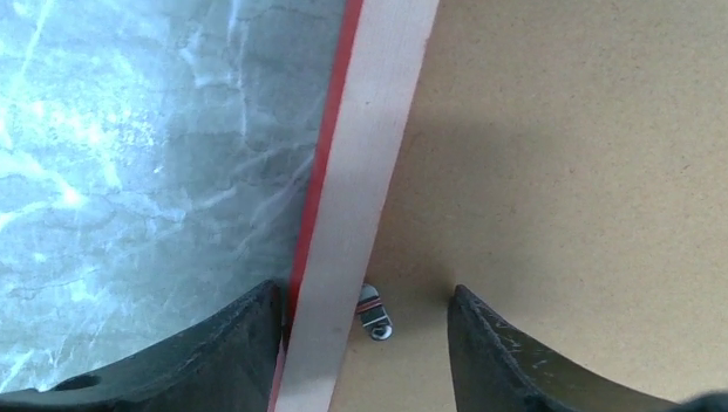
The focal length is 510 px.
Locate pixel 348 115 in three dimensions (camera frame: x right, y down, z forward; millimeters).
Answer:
(-3, -21, 117)

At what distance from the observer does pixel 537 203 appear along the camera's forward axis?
0.14 m

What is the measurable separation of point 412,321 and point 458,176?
0.05 meters

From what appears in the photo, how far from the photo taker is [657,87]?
0.440ft

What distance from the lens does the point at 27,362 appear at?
0.15m

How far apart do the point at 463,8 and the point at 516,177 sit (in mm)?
47

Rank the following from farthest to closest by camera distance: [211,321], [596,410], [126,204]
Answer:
[126,204], [211,321], [596,410]

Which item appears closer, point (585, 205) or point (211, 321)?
point (211, 321)

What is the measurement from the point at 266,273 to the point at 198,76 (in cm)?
5.8

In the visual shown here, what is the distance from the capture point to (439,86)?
0.13m

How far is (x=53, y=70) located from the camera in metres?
0.12

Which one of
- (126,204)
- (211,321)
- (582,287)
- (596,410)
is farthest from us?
(582,287)

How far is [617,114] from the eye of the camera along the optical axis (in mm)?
136

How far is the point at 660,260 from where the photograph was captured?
158 mm

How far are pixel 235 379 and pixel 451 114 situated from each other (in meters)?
0.08

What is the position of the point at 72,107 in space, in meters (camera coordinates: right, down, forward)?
(-0.068, -0.023, 0.121)

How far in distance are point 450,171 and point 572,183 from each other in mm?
37

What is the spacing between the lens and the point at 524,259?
15.1cm

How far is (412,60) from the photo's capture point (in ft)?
0.38

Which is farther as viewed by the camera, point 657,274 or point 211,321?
point 657,274

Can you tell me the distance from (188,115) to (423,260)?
74 mm

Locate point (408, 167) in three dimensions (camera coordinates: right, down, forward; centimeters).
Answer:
(1.2, -1.0, 13.4)

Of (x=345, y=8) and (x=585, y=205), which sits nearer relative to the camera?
(x=345, y=8)
